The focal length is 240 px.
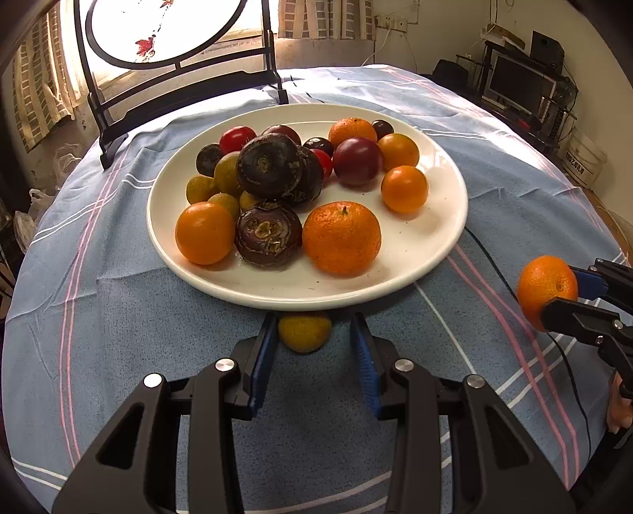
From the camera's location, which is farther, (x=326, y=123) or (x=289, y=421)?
(x=326, y=123)

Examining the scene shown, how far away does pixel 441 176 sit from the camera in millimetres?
178

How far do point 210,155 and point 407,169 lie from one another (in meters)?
0.17

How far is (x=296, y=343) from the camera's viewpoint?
0.368 ft

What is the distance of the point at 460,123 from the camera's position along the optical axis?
0.32 metres

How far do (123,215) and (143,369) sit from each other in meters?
0.16

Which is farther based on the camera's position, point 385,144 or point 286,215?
point 385,144

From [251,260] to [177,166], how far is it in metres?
0.13

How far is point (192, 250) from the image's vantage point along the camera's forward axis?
0.12 meters

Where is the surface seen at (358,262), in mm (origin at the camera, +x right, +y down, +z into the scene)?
(23, 1, 127)

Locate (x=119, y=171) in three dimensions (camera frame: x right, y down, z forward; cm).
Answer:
(-28.6, -13.0, 25.4)

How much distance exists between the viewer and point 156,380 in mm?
63

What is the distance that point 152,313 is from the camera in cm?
13.2

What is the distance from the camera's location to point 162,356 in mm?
116

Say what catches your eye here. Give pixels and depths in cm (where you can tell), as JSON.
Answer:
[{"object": "round painted back panel", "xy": [178, 29]}, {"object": "thin black cable", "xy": [490, 257]}, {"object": "white plate", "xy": [435, 253], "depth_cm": 11.7}, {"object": "monitor", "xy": [518, 83]}]

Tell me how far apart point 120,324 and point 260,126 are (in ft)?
0.79

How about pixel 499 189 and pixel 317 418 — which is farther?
pixel 499 189

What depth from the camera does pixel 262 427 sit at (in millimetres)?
98
